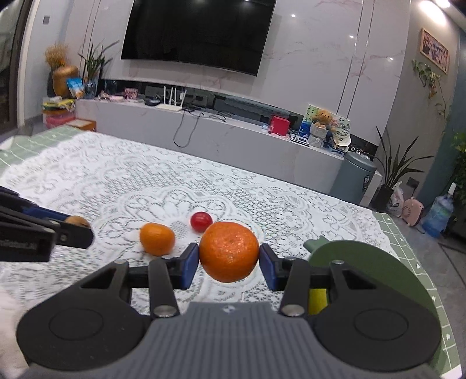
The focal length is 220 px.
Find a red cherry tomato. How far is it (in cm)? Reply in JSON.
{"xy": [201, 220], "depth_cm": 30.8}
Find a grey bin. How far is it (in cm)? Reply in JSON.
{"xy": [356, 171], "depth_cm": 126.5}
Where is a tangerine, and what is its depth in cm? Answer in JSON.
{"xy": [229, 247], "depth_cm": 13.9}
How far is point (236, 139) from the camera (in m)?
1.55
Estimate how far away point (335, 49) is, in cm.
130.2
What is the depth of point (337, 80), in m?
1.42
